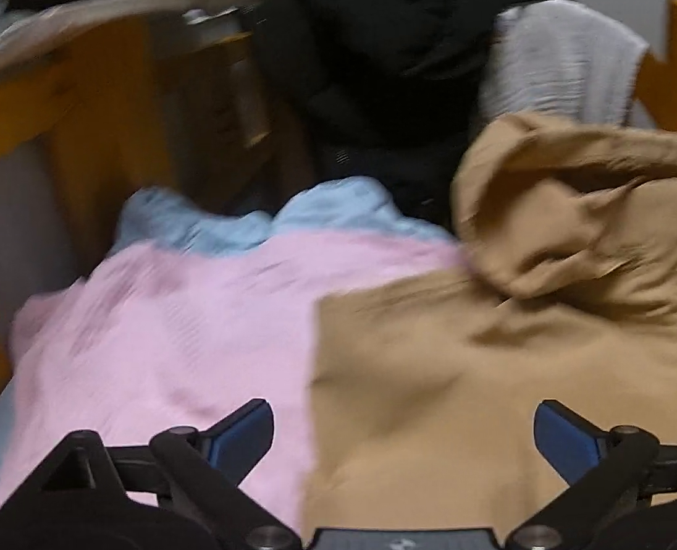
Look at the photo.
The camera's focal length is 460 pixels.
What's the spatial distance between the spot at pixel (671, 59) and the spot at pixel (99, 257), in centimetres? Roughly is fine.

approx. 54 centimetres

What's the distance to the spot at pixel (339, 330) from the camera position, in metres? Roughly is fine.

approx. 0.21 metres

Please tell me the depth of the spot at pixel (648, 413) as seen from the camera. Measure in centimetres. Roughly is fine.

approx. 19 centimetres

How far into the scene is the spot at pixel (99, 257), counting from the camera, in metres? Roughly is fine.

approx. 0.41 metres

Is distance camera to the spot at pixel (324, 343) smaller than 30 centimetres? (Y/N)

Y

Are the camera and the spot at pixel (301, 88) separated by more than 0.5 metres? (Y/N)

Y

